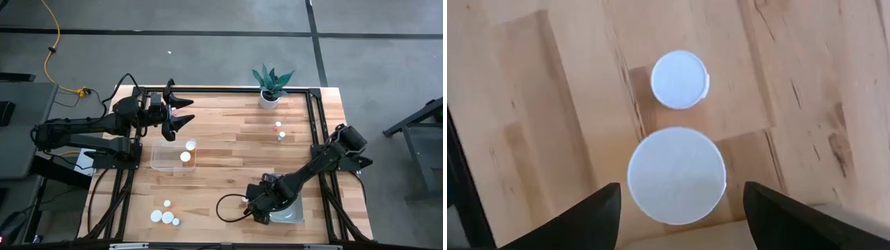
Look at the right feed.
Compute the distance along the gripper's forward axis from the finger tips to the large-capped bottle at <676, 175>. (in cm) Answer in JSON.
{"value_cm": 1.2}
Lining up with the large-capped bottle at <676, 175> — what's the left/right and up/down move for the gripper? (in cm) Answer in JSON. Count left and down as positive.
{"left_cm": 0.4, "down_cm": -0.2}
